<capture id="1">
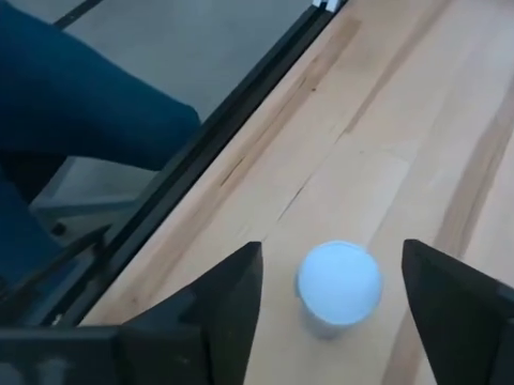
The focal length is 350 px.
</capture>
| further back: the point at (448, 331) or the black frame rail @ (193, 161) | the black frame rail @ (193, 161) |
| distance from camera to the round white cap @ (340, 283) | 4 in |
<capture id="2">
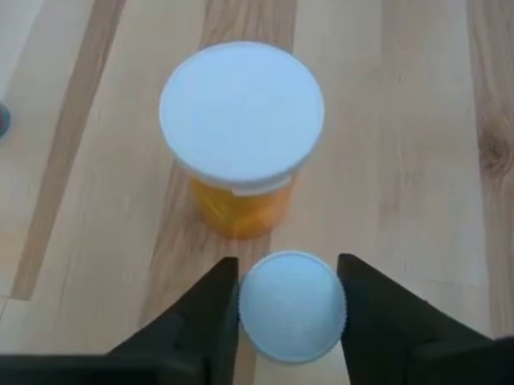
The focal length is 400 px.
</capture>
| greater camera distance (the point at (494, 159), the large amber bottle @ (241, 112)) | the point at (494, 159) |
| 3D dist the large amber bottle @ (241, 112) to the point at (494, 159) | 5 in |
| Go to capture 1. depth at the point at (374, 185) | 7 in |
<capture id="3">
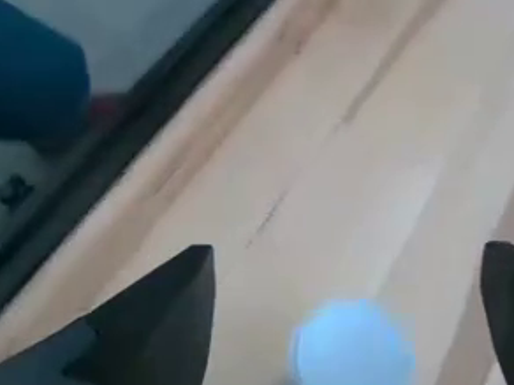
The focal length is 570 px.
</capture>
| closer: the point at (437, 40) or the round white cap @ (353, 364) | the round white cap @ (353, 364) |
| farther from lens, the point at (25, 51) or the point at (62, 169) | the point at (25, 51) |
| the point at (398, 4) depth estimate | 10 in |
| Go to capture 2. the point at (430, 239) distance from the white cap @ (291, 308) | 4 in |
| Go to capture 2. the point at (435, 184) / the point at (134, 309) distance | 5 in |
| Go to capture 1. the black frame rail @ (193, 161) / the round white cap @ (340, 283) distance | 5 in |
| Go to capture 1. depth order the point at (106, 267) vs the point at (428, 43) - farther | the point at (428, 43) |
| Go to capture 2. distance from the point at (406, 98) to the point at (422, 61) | 1 in |
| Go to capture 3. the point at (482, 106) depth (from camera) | 9 in |
